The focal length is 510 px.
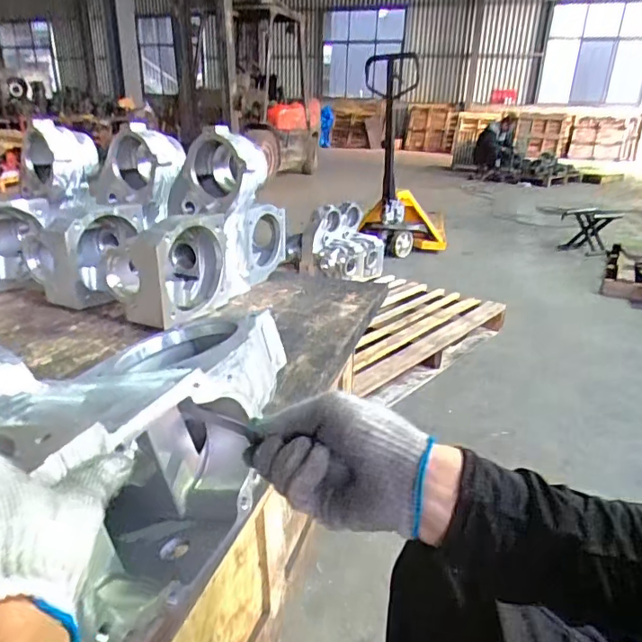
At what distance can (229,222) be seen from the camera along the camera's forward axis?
1.016 m

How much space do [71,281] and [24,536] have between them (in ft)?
2.816

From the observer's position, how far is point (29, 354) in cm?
80.7

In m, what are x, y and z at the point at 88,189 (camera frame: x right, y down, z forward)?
(-0.527, -0.299, 1.152)

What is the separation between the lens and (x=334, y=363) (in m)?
0.803

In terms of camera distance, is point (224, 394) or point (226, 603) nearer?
point (224, 394)

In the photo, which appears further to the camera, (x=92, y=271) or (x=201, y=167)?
(x=92, y=271)

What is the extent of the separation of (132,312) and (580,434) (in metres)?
1.339

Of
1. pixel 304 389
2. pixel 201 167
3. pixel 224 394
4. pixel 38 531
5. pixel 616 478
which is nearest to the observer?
pixel 38 531

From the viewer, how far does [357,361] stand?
1.673 metres

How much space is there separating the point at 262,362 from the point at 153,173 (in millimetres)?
678

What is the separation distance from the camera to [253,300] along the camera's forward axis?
1.074 meters

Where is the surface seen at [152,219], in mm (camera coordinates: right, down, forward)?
(-375, -225, 1129)

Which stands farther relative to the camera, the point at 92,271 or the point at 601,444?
the point at 601,444

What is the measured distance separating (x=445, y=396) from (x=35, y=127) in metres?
1.411

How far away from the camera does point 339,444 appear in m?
0.331

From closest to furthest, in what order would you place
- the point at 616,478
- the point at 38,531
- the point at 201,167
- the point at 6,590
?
1. the point at 6,590
2. the point at 38,531
3. the point at 201,167
4. the point at 616,478

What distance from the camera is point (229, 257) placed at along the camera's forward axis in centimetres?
103.6

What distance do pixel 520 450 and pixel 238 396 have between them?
1265 mm

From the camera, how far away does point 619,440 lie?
1.512 m

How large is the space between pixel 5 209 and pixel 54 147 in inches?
6.95

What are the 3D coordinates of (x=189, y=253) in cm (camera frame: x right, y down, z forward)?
(-26.5, -13.6, 102.1)

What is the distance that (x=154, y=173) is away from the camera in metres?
1.023
